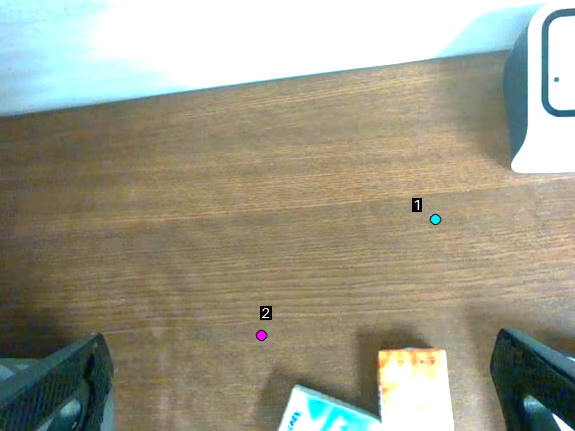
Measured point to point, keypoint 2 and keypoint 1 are 0.194 m apart.
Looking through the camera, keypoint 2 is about 0.356 m away.
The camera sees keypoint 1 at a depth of 0.360 m.
